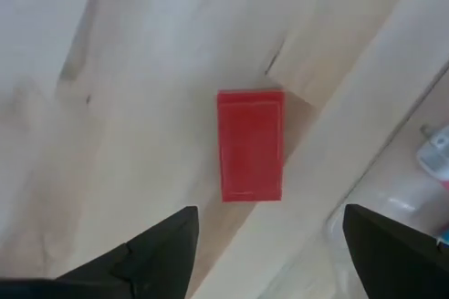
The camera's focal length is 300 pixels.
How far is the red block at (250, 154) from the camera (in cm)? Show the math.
Physical size: about 6.5 cm
Edges: (250, 90), (250, 201)
Apparent size = 201 - 90 = 111 px
Distance from the camera = focal length * physical size / apparent size = 300 * 6.5 / 111 = 17.6 cm
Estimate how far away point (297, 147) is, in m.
0.183
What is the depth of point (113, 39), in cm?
15.4
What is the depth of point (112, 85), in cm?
16.3
